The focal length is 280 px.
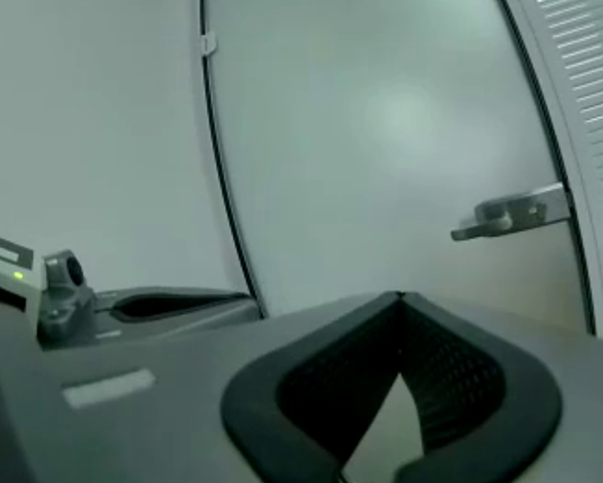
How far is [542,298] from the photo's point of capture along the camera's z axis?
16.44 inches

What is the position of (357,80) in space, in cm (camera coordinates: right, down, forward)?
(10.5, -34.2, 52.7)

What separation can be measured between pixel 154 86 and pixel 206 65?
24.1 cm

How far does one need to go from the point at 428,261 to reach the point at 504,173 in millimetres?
238

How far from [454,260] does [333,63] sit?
0.51 m

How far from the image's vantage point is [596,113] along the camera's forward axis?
256 mm

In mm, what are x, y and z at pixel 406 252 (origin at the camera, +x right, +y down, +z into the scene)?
(214, 30, 568)

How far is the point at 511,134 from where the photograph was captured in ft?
1.21

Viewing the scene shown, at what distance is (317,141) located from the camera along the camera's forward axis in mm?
632

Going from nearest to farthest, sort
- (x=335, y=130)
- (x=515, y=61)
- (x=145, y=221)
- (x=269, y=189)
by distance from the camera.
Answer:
(x=515, y=61) < (x=335, y=130) < (x=269, y=189) < (x=145, y=221)

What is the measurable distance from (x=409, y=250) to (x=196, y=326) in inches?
19.21

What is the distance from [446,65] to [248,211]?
0.65 metres

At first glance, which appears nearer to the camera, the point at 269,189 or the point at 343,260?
the point at 343,260

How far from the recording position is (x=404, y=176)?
52.4cm

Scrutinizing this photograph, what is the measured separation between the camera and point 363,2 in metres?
0.47

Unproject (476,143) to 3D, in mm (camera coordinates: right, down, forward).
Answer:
(312, -169, 415)

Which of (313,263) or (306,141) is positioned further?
(313,263)

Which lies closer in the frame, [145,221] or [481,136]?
[481,136]

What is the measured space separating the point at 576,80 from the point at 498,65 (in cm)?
14.7

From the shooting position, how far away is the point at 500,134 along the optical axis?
0.38 m

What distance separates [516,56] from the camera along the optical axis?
0.32 m

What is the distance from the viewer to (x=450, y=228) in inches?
19.47

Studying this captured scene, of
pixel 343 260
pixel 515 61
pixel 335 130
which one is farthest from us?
pixel 343 260
